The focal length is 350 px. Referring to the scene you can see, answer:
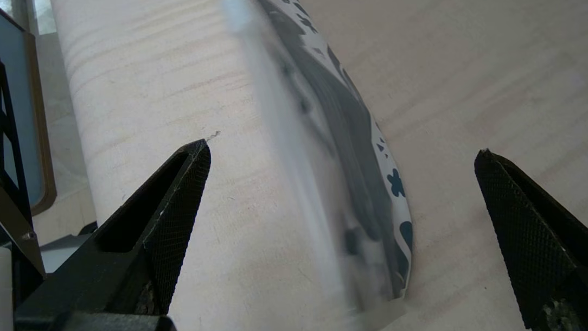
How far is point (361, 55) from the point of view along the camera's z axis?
0.192 m

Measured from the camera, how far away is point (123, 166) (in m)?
0.191

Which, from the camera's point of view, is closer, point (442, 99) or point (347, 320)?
point (347, 320)

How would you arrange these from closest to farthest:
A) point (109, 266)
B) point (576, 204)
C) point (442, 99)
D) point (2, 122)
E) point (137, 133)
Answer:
1. point (109, 266)
2. point (576, 204)
3. point (442, 99)
4. point (137, 133)
5. point (2, 122)

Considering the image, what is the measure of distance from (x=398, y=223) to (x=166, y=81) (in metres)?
0.154

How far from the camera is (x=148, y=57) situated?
0.221m

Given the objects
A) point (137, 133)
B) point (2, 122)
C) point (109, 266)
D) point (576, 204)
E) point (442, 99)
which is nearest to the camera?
point (109, 266)

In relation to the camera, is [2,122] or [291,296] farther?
[2,122]

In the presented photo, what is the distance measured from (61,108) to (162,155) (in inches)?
59.99

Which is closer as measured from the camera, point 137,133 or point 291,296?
point 291,296

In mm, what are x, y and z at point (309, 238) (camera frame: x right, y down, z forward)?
(8, 32, 154)

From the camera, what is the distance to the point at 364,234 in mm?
150

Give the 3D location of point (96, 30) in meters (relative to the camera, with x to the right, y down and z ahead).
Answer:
(-0.131, -0.090, 0.241)

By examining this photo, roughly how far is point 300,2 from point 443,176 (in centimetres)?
14.1

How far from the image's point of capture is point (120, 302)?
0.218 ft

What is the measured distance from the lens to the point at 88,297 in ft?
0.209

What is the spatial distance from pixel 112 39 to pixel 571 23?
0.271m

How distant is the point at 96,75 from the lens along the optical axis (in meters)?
0.224

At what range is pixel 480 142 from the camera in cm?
15.6

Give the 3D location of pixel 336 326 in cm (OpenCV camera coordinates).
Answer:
(1.7, 6.3, 13.6)

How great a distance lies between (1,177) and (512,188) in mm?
533

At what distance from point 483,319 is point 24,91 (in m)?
1.747

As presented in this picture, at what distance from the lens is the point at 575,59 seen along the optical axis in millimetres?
164
